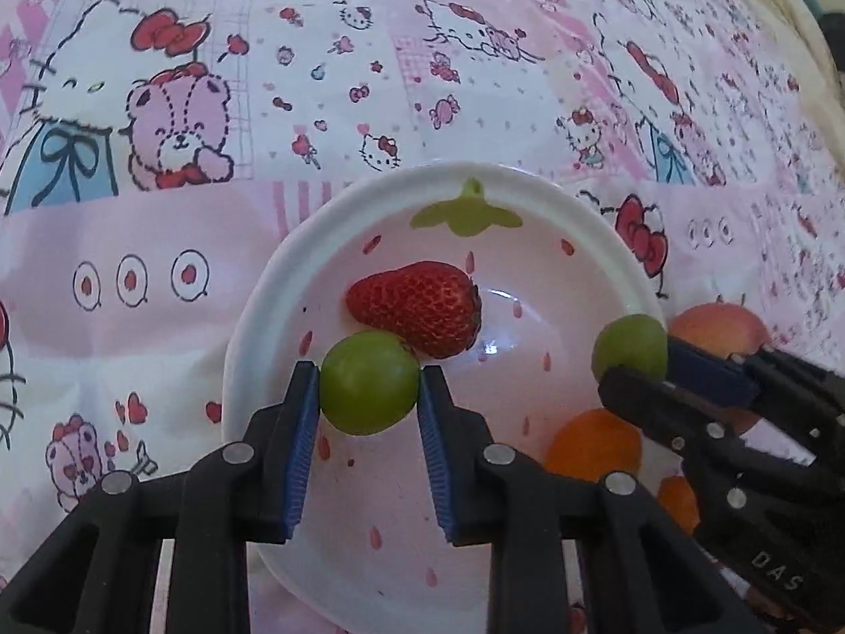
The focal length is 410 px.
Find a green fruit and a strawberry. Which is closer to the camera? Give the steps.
Green fruit: pixel (369, 380), depth ≈ 11.3 cm
Strawberry: pixel (415, 304), depth ≈ 14.1 cm
Comparison: 11.3 < 14.1
Closer to the camera: green fruit
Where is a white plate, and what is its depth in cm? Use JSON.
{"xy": [257, 311], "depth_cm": 12.8}
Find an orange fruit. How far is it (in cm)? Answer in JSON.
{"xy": [590, 445], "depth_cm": 13.4}
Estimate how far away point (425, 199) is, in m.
0.16
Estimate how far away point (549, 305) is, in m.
0.18
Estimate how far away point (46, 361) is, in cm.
12.2
